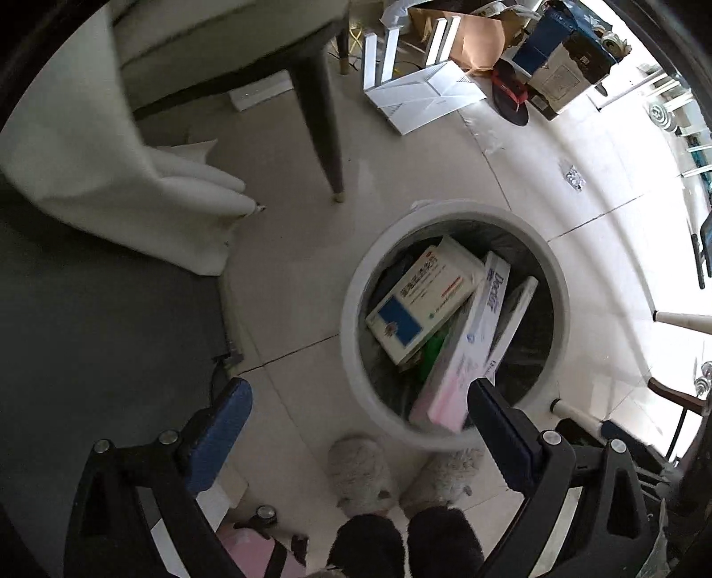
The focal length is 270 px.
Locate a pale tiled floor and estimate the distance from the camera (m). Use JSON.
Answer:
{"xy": [285, 285], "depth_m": 0.493}

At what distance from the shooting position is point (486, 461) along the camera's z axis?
0.518 meters

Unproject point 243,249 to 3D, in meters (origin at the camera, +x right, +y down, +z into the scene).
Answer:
(-0.218, -0.101, 0.486)

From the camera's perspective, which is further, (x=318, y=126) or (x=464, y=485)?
(x=464, y=485)

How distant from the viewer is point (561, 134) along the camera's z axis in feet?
1.527

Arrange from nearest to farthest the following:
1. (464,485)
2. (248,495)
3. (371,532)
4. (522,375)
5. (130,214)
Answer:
(130,214) < (522,375) < (371,532) < (464,485) < (248,495)

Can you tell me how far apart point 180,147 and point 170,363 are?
33.9 centimetres

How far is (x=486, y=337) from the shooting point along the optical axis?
239 mm

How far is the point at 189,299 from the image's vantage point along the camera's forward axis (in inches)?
15.20

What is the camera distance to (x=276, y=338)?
50.0cm

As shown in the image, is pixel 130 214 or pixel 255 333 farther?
pixel 255 333

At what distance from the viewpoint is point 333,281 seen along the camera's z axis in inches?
19.41

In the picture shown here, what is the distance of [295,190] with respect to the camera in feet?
1.573

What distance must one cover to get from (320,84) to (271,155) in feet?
1.231

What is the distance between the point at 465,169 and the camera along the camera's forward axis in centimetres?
47.7

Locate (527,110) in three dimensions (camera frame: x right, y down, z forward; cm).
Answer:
(43.1, -48.3, 46.2)

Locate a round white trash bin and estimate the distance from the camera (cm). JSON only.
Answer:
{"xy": [561, 285], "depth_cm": 22.8}

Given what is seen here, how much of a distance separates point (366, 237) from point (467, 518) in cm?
77.9

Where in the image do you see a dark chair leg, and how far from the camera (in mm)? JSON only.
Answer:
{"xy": [323, 129], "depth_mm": 221}

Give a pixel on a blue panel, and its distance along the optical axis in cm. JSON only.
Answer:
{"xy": [401, 322], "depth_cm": 29.6}

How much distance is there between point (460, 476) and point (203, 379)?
0.519 m
